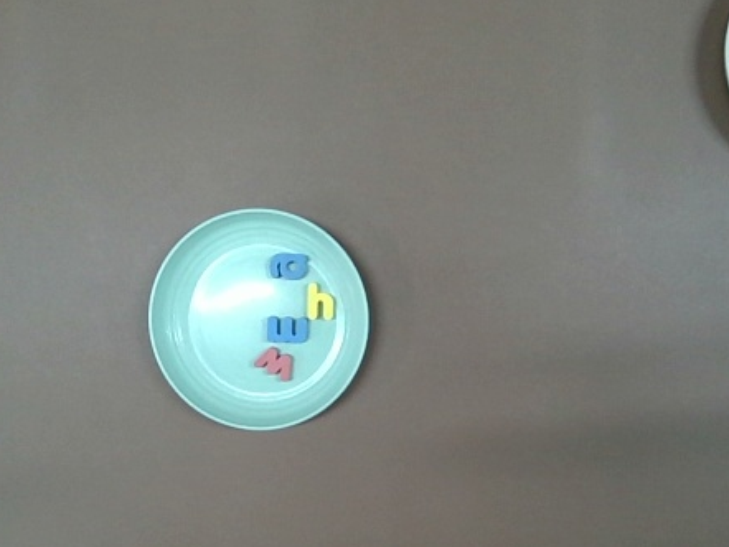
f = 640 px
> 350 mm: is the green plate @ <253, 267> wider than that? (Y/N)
N
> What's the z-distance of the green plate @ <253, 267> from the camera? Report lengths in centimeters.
59.4 cm
